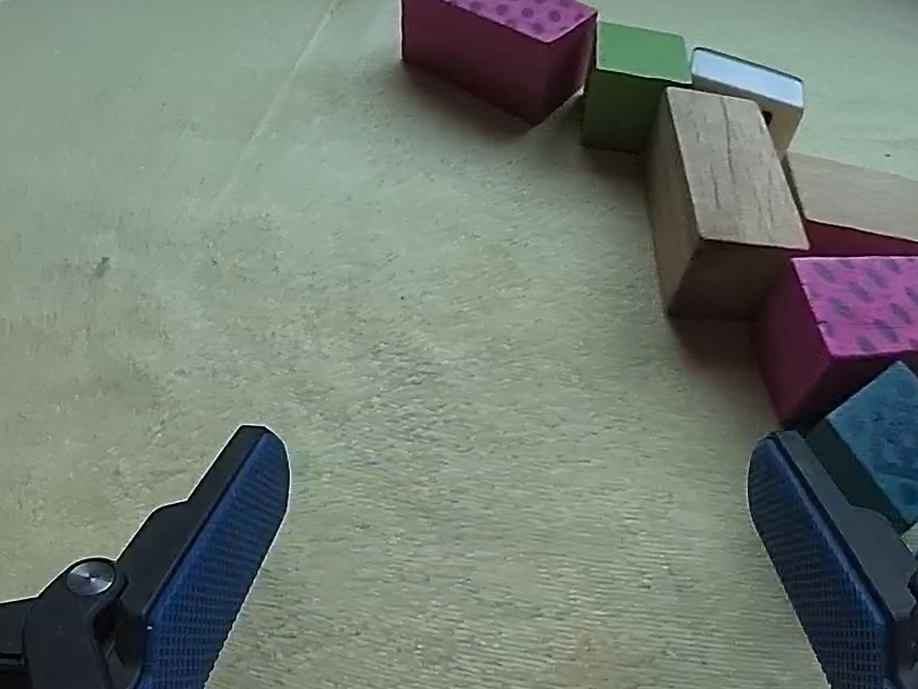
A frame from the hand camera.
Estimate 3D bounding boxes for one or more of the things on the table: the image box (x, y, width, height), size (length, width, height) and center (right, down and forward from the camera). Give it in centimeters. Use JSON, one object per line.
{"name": "natural wooden block", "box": [648, 87, 155, 232], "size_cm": [5.6, 3.1, 2.8], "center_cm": [6.6, -3.5, 17.0]}

